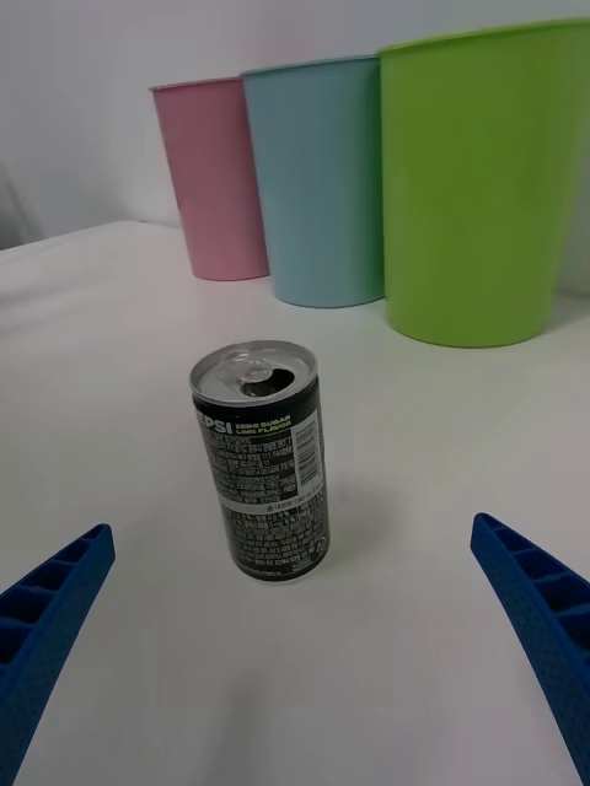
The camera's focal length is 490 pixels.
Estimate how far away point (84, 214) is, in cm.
118.4
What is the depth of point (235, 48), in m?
0.645
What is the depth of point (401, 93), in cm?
34.8
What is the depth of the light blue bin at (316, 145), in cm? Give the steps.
Real size ≈ 22.0 cm
Opposite edges: (310, 62), (339, 306)
Apparent size = √((339 − 310)² + (306 − 62)²) = 246 px
Distance from the camera = focal length × real size / apparent size = 490 × 22.0 / 246 = 43.8 cm
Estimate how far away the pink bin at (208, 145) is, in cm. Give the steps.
Real size ≈ 21.7 cm
Opposite edges: (197, 83), (224, 278)
Apparent size = √((224 − 197)² + (278 − 83)²) = 197 px
Distance from the camera = focal length × real size / apparent size = 490 × 21.7 / 197 = 54.0 cm
